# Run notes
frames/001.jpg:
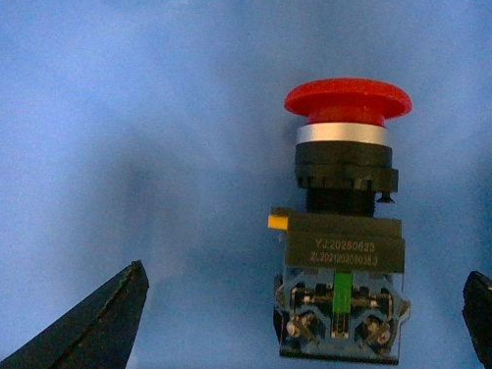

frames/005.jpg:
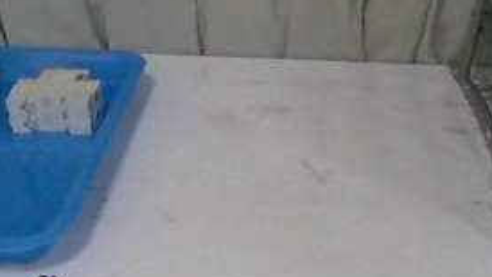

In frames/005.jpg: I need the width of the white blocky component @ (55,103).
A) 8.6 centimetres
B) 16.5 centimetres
A
